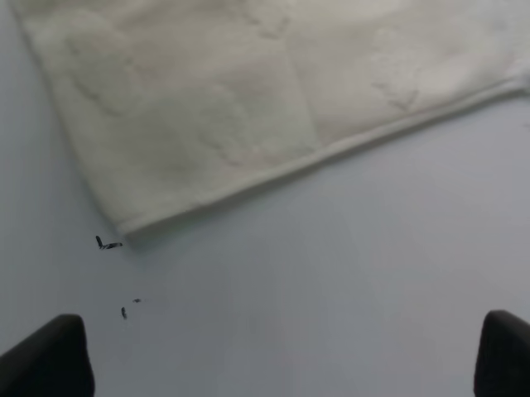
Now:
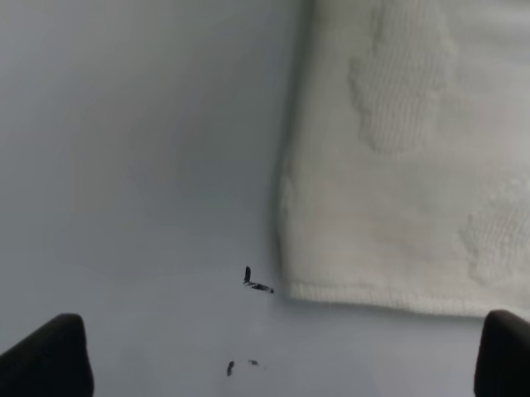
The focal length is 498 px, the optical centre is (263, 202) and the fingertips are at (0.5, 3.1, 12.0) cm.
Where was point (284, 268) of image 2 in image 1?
[109, 221]
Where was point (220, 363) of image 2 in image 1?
[114, 312]
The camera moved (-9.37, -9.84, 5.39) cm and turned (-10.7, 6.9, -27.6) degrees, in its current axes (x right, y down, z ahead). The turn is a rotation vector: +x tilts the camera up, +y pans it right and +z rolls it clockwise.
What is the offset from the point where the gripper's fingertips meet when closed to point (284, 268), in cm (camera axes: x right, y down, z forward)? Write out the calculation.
In image 1: (109, 221)
Lens distortion: small
With the camera's turn undone = (109, 221) rotated by (10.7, -6.9, 27.6) degrees = (70, 35)
Parallax in y = 35 - 268 = -233 px
Pixels from centre = 35 - 202 = -167 px
Depth = (focal length × move down - pixels from centre × move ahead) / parallax = (498 × (-9.84) - (-167) × 5.39) / (-233) = (-4900.32 - (-900.13)) / (-233) = -4000.19 / (-233) = 17.2 cm
Right of the camera = (x - centre x) × depth / focal length = (284 - 263) × 17.2 / 498 = 0.7 cm
Down from the camera = (y - centre y) × depth / focal length = (268 - 202) × 17.2 / 498 = 2.3 cm
Offset = (right, down, depth) - fingertips = (0.7, 2.3, 17.2) - (0.5, 3.1, 12.0) = (0.2, -0.8, 5.2) cm
Between the fingers? no
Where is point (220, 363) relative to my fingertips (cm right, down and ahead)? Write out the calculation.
In image 1: (114, 312)
Lens distortion: small
With the camera's turn undone = (114, 312) rotated by (10.7, -6.9, 27.6) degrees = (36, 125)
Parallax in y = 125 - 363 = -238 px
Pixels from centre = 125 - 202 = -77 px
Depth = (focal length × move down - pixels from centre × move ahead) / parallax = (498 × (-9.84) - (-77) × 5.39) / (-238) = (-4900.32 - (-415.03)) / (-238) = -4485.29 / (-238) = 18.8 cm
Right of the camera = (x - centre x) × depth / focal length = (220 - 263) × 18.8 / 498 = -1.6 cm
Down from the camera = (y - centre y) × depth / focal length = (363 - 202) × 18.8 / 498 = 6.1 cm
Offset = (right, down, depth) - fingertips = (-1.6, 6.1, 18.8) - (0.5, 3.1, 12.0) = (-2.1, 3.0, 6.8) cm
Between the fingers? no
